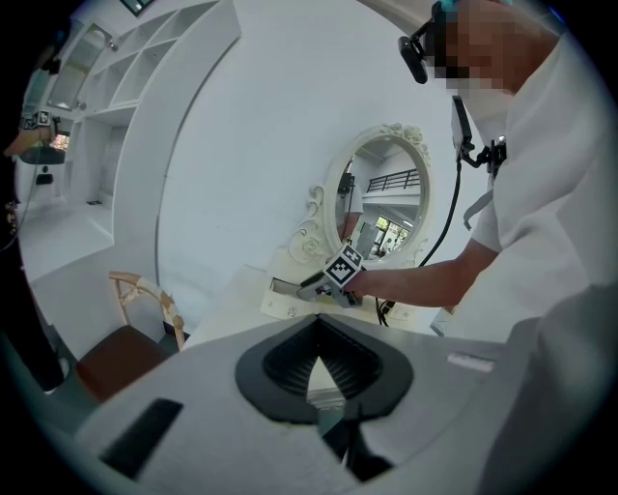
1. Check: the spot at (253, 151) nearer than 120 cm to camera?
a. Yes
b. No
a
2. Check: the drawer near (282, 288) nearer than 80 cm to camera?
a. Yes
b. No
a
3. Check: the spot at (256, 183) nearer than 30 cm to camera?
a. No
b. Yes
a
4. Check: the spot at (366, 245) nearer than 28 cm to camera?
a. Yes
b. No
b
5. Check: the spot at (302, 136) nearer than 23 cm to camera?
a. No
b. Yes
a
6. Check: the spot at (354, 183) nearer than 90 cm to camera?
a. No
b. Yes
b
